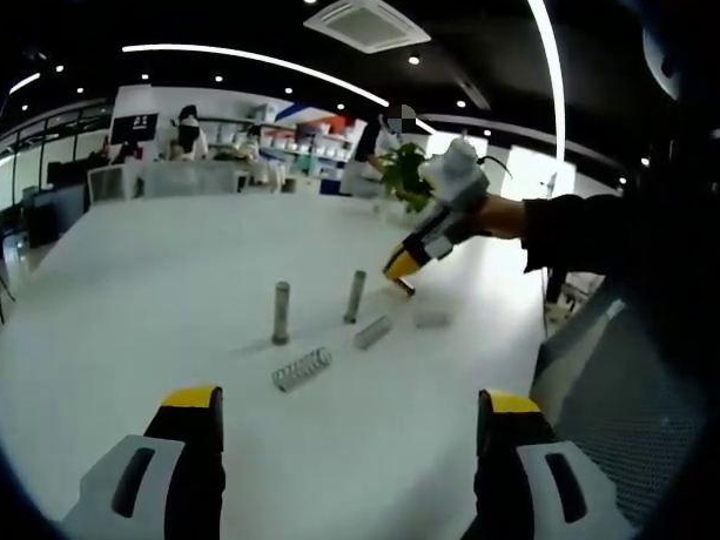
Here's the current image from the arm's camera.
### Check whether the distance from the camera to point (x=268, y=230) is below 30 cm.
nope

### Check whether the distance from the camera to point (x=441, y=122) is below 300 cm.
nope

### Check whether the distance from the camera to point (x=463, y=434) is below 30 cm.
yep

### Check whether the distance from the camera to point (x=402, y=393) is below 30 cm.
yep

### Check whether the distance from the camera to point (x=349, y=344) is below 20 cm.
nope

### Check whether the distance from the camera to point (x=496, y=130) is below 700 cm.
yep

